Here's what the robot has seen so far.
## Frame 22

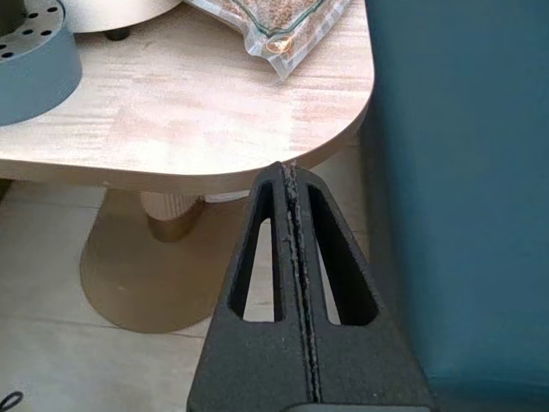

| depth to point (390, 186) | 74 centimetres |
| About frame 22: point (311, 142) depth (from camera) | 33 centimetres |
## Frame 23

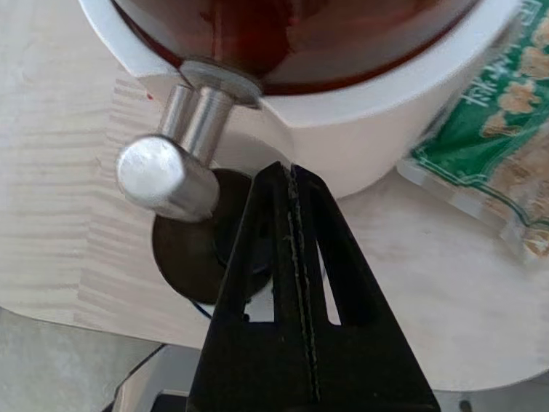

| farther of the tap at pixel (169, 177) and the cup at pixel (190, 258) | the cup |
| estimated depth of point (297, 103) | 17 centimetres |
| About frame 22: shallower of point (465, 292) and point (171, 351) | point (465, 292) |
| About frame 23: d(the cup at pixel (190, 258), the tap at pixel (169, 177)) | 10 centimetres |
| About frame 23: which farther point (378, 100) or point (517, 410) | point (517, 410) |
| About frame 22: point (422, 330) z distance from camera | 58 centimetres |
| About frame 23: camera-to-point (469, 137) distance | 33 centimetres |
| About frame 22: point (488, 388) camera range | 55 centimetres |
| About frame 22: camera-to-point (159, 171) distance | 31 centimetres |
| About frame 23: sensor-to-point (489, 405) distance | 101 centimetres |
